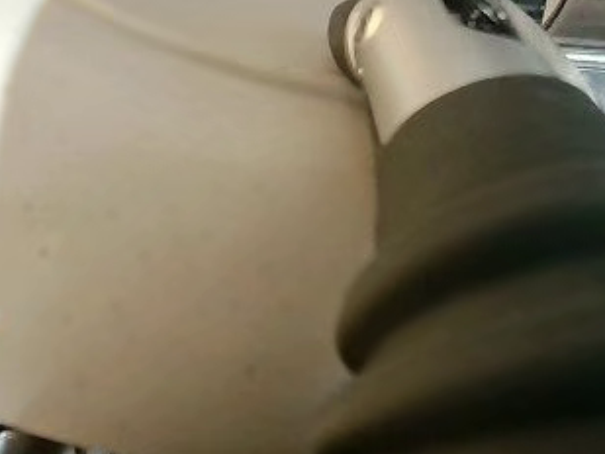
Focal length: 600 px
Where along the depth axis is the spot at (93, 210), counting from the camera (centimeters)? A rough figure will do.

8cm

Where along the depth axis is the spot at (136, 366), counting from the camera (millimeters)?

79mm

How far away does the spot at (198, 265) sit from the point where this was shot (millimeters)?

80mm

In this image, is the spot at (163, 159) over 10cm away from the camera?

nope

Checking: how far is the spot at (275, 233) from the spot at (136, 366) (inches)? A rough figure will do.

1in

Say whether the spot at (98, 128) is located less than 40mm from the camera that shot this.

nope

